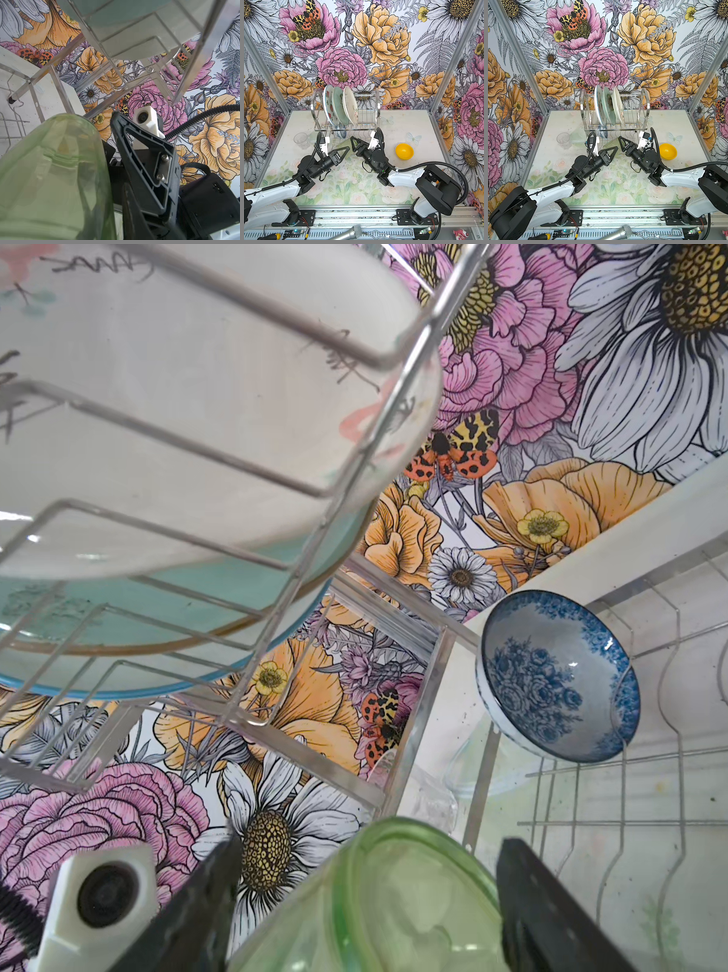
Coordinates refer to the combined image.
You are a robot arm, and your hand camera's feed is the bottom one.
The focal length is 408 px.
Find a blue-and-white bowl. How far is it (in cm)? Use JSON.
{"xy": [553, 678], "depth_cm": 32.4}
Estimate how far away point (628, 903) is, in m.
0.215
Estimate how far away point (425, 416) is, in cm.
12.5
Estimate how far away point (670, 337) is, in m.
0.367
